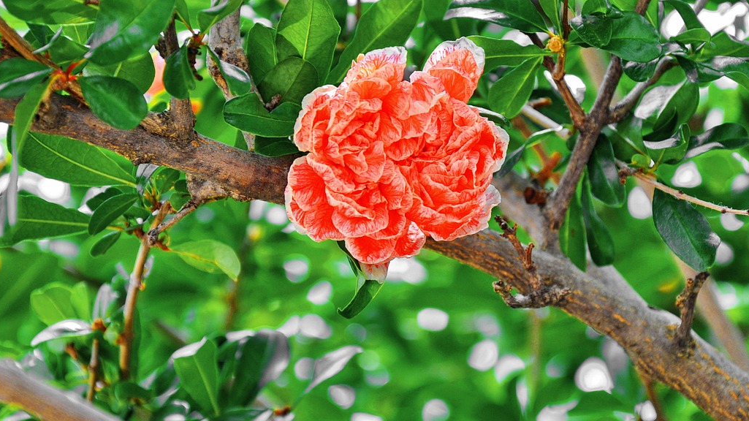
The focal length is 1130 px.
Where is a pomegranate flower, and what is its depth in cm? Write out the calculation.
Pixel: (396, 156)
Opposite edges: (313, 238), (481, 70)
Size in the image = √((481 − 313)² + (238 − 70)²) = 238 px
Actual size ≈ 7.6 cm
Distance from the camera = focal length × actual size / size in the image = 1130 × 7.6 / 238 = 36.1 cm
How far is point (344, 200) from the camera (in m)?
0.357
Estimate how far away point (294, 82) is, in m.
0.369
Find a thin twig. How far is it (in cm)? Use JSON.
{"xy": [679, 193], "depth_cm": 40.5}
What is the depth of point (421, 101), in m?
0.357
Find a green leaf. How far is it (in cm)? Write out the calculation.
Pixel: (74, 161)
Opposite edges: (23, 148), (134, 177)
Size in the image = √((134 − 23)² + (177 − 148)²) = 115 px
Actual size ≈ 4.0 cm
Distance from the camera = focal length × actual size / size in the image = 1130 × 4.0 / 115 = 39.3 cm
